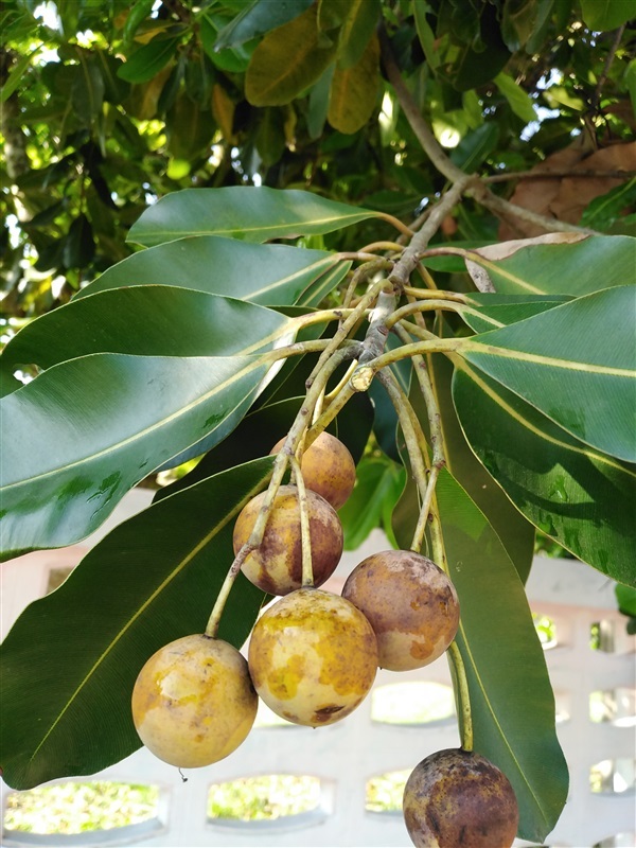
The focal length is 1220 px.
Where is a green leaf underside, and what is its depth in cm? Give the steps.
Location: (502, 665)
Edge pixels: (448, 474), (547, 833)
Size in the image = sqrt((547 - 448)**2 + (833 - 474)**2) = 372 px
Real size ~ 13.8 cm
Distance from the camera = focal length * real size / size in the image = 1220 * 13.8 / 372 = 45.3 cm
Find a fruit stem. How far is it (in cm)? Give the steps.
Location: (406, 427)
Edge pixels: (388, 371), (423, 497)
Size in the image = sqrt((423 - 388)**2 + (497 - 371)**2) = 131 px
Real size ~ 4.2 cm
Distance from the camera = focal length * real size / size in the image = 1220 * 4.2 / 131 = 39.1 cm
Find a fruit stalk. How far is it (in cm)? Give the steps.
Location: (303, 526)
Edge pixels: (295, 457), (310, 585)
Size in the image = sqrt((310 - 295)**2 + (585 - 457)**2) = 129 px
Real size ~ 3.5 cm
Distance from the camera = focal length * real size / size in the image = 1220 * 3.5 / 129 = 33.1 cm
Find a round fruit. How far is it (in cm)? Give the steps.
Location: (313, 657)
Edge pixels: (307, 587), (316, 726)
Size in the image = sqrt((316 - 307)**2 + (726 - 587)**2) = 139 px
Real size ~ 3.6 cm
Distance from the camera = focal length * real size / size in the image = 1220 * 3.6 / 139 = 31.6 cm
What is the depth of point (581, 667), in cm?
89.0
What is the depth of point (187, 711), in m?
0.317
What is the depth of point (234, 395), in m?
0.381
